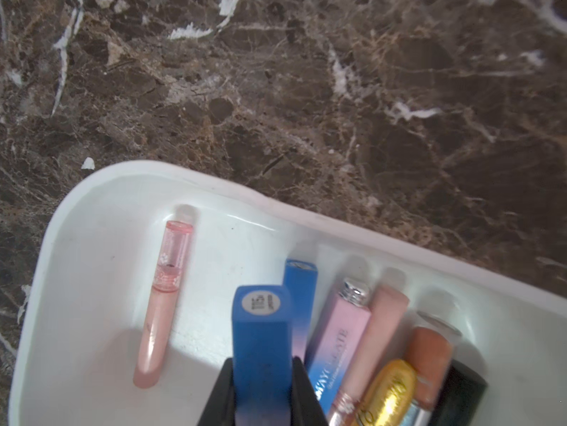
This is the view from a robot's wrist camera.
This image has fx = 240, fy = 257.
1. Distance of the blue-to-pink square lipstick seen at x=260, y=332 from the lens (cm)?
7.2 cm
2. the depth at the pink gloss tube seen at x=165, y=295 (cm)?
14.4 cm
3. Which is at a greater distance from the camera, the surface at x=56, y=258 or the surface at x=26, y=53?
the surface at x=26, y=53
